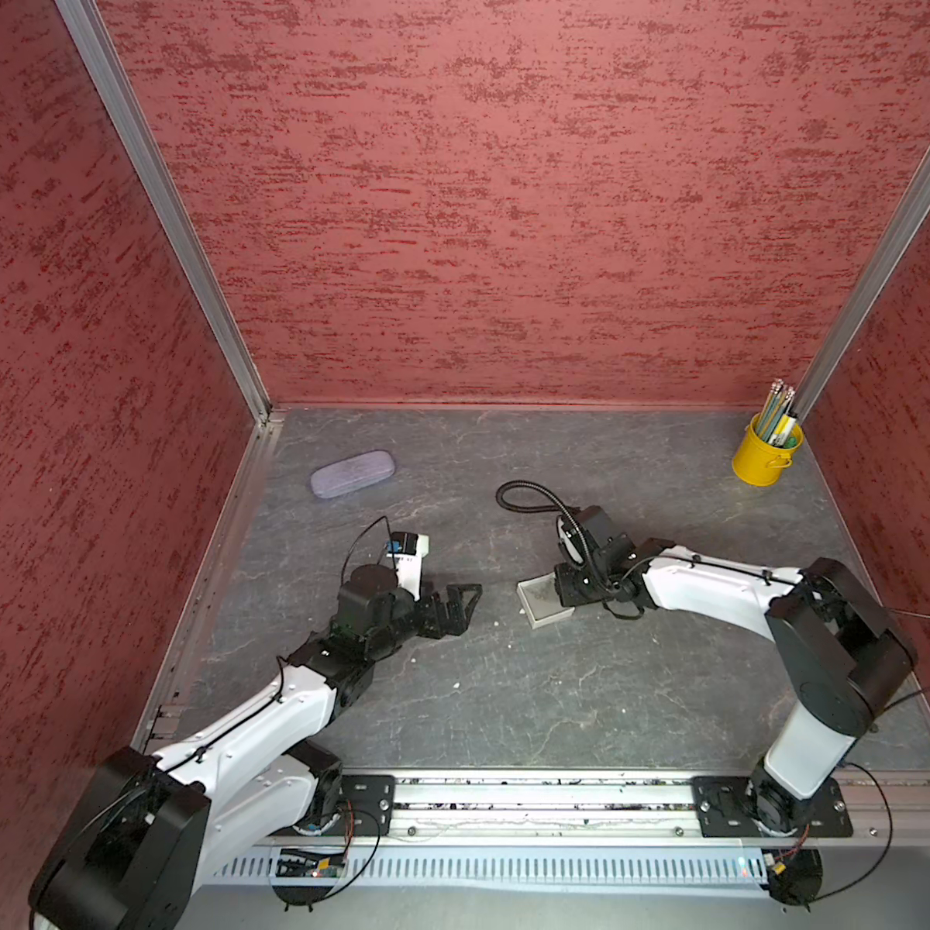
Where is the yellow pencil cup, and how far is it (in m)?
(754, 461), 1.055 m
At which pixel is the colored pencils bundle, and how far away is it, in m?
(776, 426), 1.050 m
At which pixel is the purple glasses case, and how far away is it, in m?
(348, 473), 1.078 m
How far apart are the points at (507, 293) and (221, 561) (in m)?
0.717
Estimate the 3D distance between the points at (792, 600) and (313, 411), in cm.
102.3
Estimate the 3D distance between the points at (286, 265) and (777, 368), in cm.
99.7
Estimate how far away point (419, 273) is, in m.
1.006
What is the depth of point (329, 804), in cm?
67.3
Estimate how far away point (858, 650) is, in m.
0.494
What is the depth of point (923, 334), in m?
0.904
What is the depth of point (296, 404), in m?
1.267
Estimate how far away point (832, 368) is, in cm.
114.8
